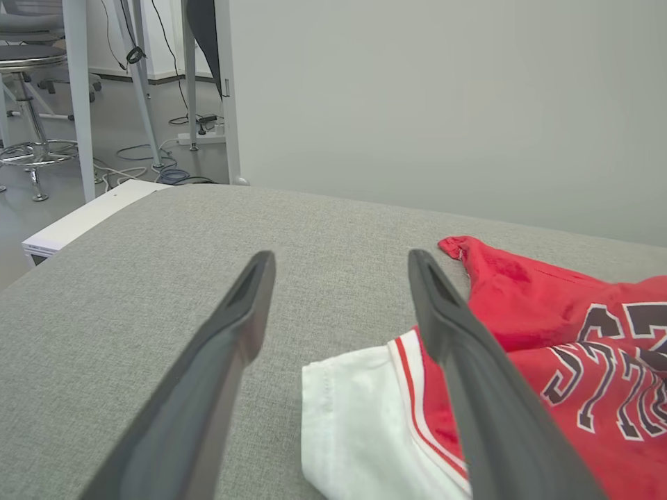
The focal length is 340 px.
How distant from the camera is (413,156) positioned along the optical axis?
0.670 m

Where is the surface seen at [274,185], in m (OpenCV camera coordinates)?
(-0.137, -0.151, 0.783)

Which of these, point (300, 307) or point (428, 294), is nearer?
point (428, 294)

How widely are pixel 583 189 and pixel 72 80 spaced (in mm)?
1240

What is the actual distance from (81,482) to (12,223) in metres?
1.209

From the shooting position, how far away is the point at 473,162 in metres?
0.648

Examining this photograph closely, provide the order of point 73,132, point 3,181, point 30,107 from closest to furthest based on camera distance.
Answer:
point 30,107, point 3,181, point 73,132

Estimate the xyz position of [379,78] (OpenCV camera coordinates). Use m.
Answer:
(0.083, -0.310, 0.602)

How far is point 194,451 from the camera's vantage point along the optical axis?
5.7cm

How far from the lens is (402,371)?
17.9 cm

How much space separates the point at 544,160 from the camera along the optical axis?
2.023 feet

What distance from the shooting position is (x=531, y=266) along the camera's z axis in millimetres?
328

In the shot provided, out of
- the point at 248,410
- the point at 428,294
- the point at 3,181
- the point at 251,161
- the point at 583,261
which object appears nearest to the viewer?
the point at 428,294

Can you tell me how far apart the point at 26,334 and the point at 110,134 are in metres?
1.853

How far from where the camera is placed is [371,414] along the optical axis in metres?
0.174

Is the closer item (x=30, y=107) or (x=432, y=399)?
(x=432, y=399)

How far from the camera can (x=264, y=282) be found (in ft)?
0.301

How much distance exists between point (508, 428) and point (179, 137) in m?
1.921

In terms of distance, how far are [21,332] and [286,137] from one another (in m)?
0.567

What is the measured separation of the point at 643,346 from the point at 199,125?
1971mm

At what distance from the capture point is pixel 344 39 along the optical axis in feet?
1.894

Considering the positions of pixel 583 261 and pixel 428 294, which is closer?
pixel 428 294

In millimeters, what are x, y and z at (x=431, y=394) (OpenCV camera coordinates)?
(50, 74, 178)
